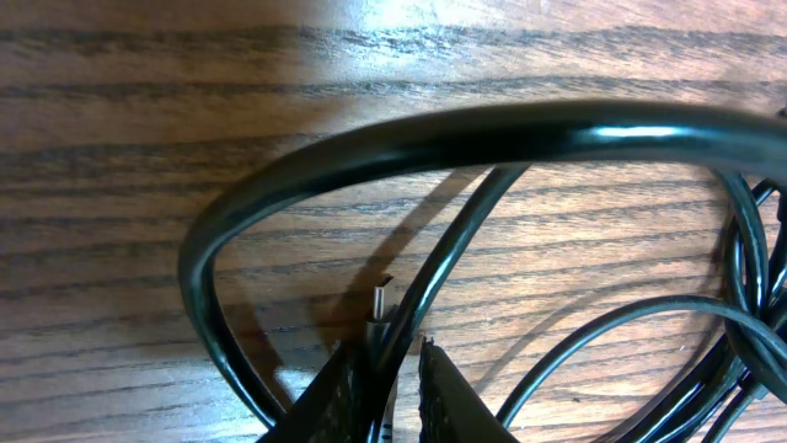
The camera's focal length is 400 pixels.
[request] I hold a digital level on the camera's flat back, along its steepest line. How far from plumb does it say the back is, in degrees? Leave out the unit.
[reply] 62
